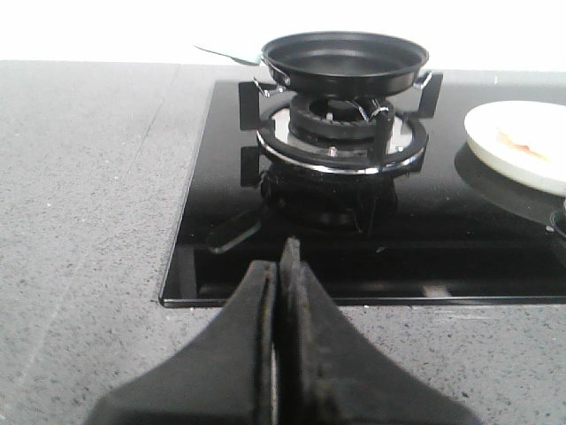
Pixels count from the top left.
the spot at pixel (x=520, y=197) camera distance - 15 inches
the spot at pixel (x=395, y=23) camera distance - 27 inches
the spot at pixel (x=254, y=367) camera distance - 3 inches
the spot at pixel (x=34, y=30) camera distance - 25 inches
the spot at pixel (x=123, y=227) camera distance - 13 inches
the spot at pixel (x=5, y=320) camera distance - 10 inches
